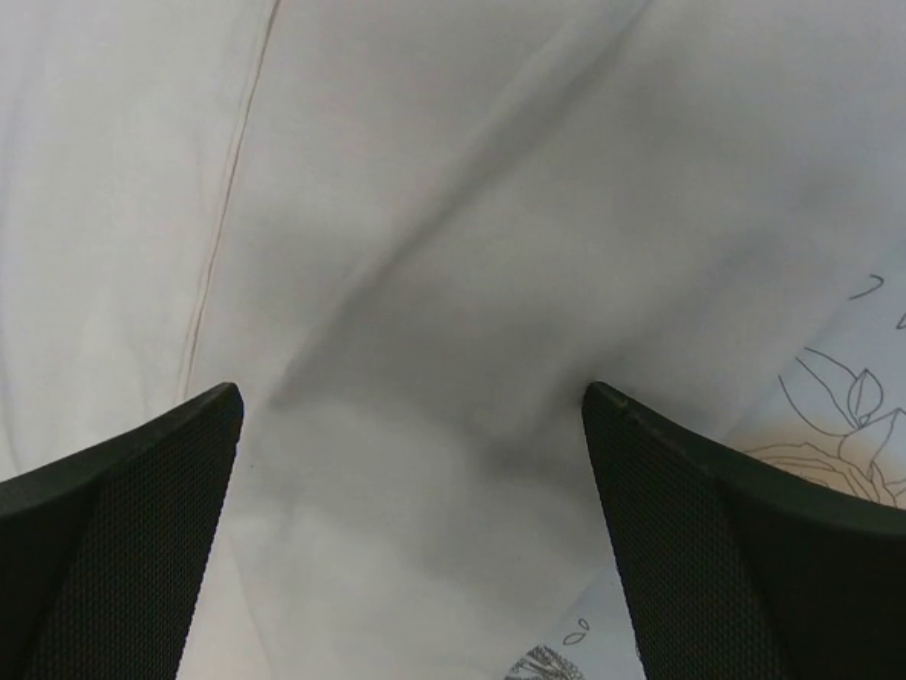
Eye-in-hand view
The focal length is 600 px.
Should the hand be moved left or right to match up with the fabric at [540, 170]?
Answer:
Right.
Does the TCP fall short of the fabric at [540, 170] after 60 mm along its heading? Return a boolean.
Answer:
False
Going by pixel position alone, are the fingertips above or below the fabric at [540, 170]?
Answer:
Below.
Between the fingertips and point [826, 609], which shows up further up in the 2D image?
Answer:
The fingertips.
